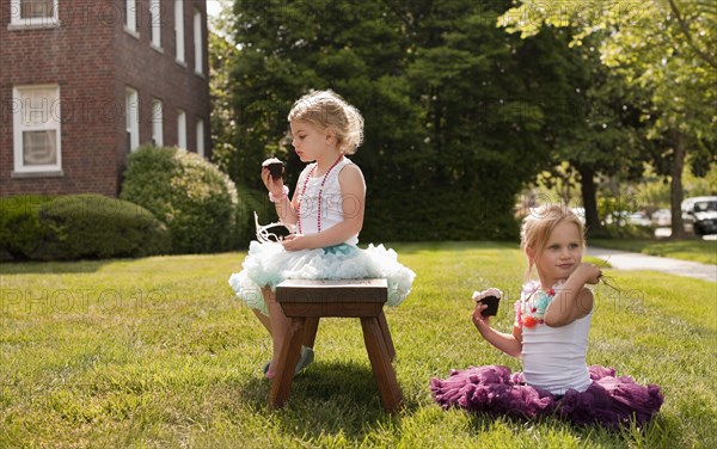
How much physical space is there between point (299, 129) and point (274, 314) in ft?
3.18

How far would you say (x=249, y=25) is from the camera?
2373 centimetres

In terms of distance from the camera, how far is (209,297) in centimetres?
748

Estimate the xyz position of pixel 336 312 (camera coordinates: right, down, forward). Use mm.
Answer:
(-100, 399, 3412)

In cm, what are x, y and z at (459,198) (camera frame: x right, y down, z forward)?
(334, -85, 2489)

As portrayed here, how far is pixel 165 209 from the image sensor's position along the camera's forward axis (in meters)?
15.7

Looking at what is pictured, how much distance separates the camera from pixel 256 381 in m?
4.02

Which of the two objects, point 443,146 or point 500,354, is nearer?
point 500,354

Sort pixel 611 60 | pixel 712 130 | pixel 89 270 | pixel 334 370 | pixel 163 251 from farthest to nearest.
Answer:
pixel 712 130 > pixel 611 60 > pixel 163 251 > pixel 89 270 > pixel 334 370

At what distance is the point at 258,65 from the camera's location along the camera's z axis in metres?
22.7

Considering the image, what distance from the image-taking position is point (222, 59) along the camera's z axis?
27422 millimetres

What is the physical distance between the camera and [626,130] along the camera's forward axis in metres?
26.6

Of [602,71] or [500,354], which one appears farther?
[602,71]

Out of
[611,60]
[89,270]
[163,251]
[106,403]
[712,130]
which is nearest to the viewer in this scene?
[106,403]

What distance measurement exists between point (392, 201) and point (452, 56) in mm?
5077

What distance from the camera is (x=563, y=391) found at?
346 cm

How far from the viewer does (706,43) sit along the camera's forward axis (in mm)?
16984

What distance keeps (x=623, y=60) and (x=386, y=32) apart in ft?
26.9

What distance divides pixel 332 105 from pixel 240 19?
68.5 ft

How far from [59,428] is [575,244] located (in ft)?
7.97

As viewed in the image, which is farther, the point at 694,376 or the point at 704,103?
the point at 704,103

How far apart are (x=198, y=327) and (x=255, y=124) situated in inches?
734

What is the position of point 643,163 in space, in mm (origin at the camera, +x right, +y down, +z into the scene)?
(11368, -2455, 29984)
